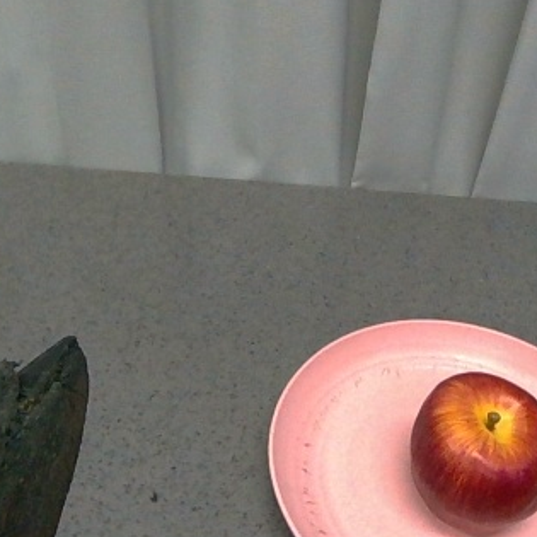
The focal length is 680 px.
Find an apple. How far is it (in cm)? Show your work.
Location: (485, 456)
Endpoints: (484, 372), (484, 534)
Span in the image = 534 − 372 = 162 px
True span ≈ 8.4 cm
Depth = focal length × true span / span in the image = 680 × 8.4 / 162 = 35.3 cm
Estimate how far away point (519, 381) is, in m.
0.47
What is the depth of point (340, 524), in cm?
37.9
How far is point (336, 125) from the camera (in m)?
0.68
